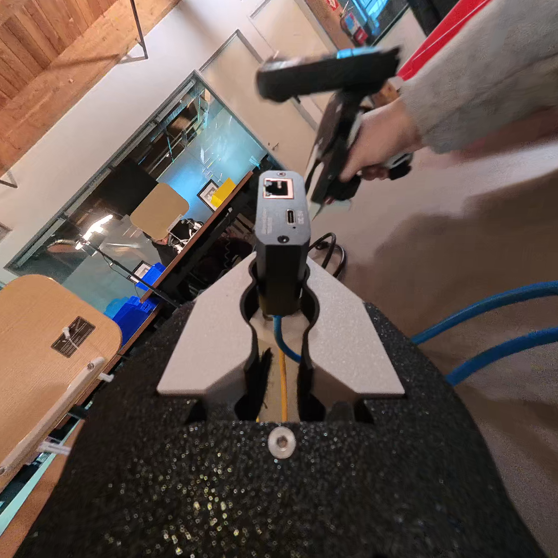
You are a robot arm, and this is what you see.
I need to know: is the spot at pixel (423,529) nearer the camera than the spot at pixel (406,13) is? Write 1 for yes and 0 for no.
1

please estimate depth for the spot at pixel (64,526)
4.2 centimetres

Estimate depth: the spot at pixel (65,45).
284.6 centimetres

Relative to the camera, is the spot at pixel (421,184) nearer than the spot at pixel (500,170)? Write 1 for yes and 0 for no.
0

How far apart are the spot at pixel (406,13) and the spot at pixel (65,45) in real space, point to point?
430.2 centimetres

